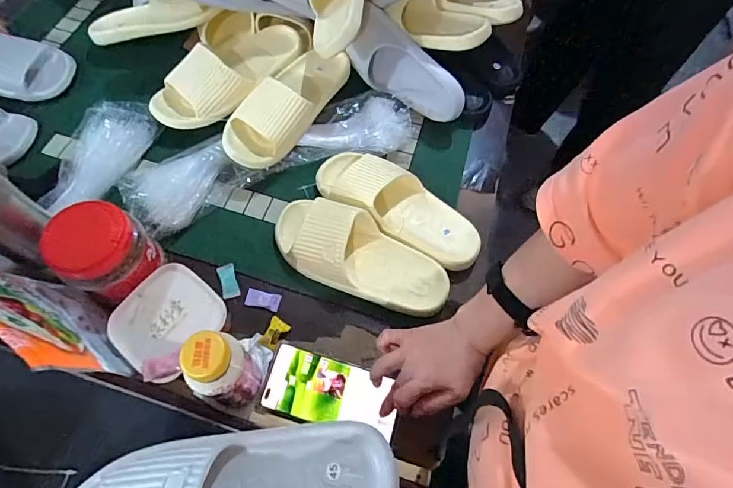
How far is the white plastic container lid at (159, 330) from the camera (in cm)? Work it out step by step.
Edge pixels: (127, 364), (207, 284)
Actual size across the view ≈ 13.0 cm
Size in pixels = √((207 - 127)² + (364 - 284)²) = 113 px
Focal length ≈ 430 px
Depth = focal length × actual size / size in pixels = 430 × 13.0 / 113 = 49.5 cm
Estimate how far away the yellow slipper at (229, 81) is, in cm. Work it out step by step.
Edge pixels: (163, 125), (286, 22)
Actual size across the view ≈ 26.1 cm
Size in pixels = √((286 - 163)² + (125 - 22)²) = 160 px
Depth = focal length × actual size / size in pixels = 430 × 26.1 / 160 = 70.1 cm
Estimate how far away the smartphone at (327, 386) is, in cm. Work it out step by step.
Edge pixels: (267, 374), (395, 418)
Actual size across the view ≈ 16.1 cm
Size in pixels = √((395 - 267)² + (418 - 374)²) = 135 px
Depth = focal length × actual size / size in pixels = 430 × 16.1 / 135 = 51.3 cm
